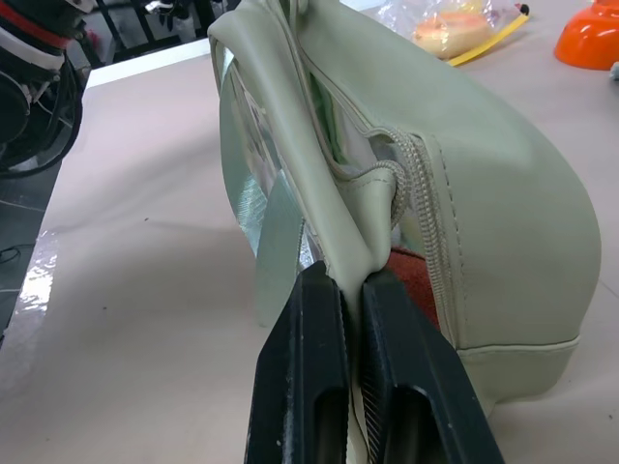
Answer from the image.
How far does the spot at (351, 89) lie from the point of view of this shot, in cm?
12.7 cm.
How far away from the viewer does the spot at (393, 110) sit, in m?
0.118 m.
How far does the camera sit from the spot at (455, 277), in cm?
9.9 cm.
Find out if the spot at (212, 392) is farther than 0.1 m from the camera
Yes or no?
Yes.
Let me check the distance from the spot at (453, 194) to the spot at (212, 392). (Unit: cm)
18.1 cm.
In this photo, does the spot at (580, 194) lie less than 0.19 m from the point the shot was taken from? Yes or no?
Yes.
